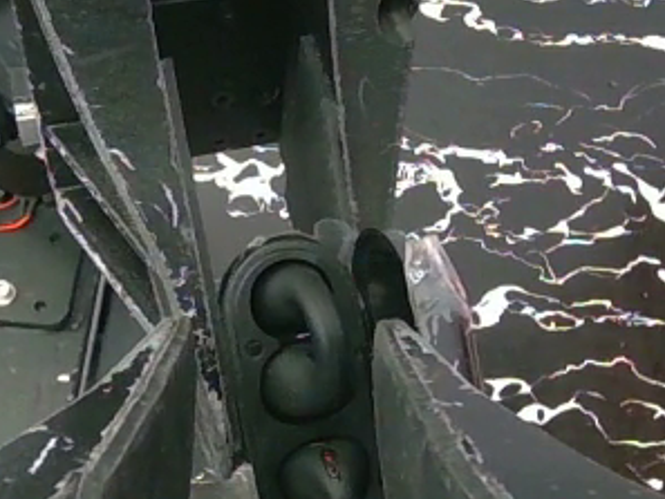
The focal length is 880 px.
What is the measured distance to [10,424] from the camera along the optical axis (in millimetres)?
430

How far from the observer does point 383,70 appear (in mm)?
158

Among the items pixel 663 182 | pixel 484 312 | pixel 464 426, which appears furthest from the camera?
pixel 663 182

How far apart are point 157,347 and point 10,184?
36.0 cm

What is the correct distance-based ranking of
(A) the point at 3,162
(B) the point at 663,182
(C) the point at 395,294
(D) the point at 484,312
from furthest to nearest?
(B) the point at 663,182, (D) the point at 484,312, (A) the point at 3,162, (C) the point at 395,294

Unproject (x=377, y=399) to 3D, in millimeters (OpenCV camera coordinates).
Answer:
(7, 24, 142)

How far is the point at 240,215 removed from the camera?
0.500 metres

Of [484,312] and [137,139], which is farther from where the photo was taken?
[484,312]

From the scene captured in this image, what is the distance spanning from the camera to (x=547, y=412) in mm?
470

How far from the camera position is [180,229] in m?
0.151

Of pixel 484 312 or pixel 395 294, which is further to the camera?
pixel 484 312

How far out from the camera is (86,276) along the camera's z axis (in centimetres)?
46.6

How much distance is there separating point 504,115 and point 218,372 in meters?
0.432

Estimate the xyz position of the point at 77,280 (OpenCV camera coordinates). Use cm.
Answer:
(-13.7, 1.7, 46.4)

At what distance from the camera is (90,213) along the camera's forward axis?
190 mm

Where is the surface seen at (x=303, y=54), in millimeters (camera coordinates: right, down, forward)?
(-6, -38, 168)

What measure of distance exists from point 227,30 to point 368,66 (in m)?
0.036

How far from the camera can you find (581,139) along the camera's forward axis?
0.553 m

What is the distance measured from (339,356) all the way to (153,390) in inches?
1.68

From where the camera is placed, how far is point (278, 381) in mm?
147

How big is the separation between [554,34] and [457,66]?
0.075 meters

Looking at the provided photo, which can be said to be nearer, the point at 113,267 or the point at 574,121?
the point at 113,267
